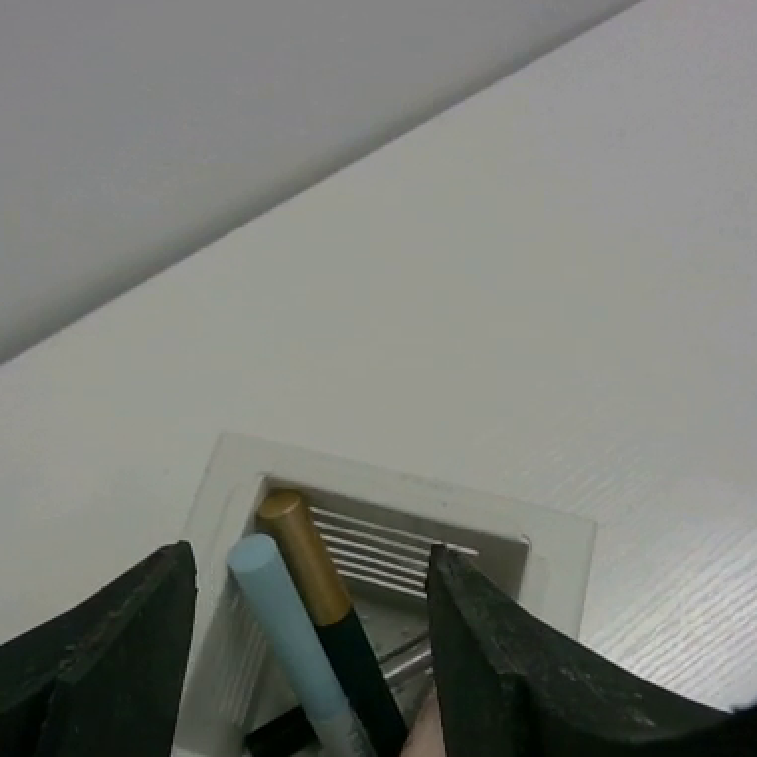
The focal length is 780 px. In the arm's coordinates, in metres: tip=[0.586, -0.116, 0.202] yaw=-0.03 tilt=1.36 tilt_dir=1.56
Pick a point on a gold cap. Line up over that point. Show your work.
Gold cap: pixel (283, 513)
Going straight down, the gripper lands at: (355, 672)
Error right in the picture ≈ -0.015 m
Error up in the picture ≈ 0.034 m
Picture right, in the arm's axes = (cos(yaw), sin(yaw)) = (cos(-0.03), sin(-0.03)) = (1.000, -0.030)
Picture up, in the arm's axes = (-sin(yaw), cos(yaw)) = (0.030, 1.000)
Move = error right * picture right + error up * picture up = -0.015 * (1.000, -0.030) + 0.034 * (0.030, 1.000) = (-0.014, 0.034) m
Goal = tip + move = (0.586, -0.116) + (-0.014, 0.034) = (0.572, -0.082) m
Distance to move = sqrt((-0.014)^2 + 0.034^2) = 0.037 m
Lined up to begin with (within 0.02 m)? 0.037 >= 0.02, so no
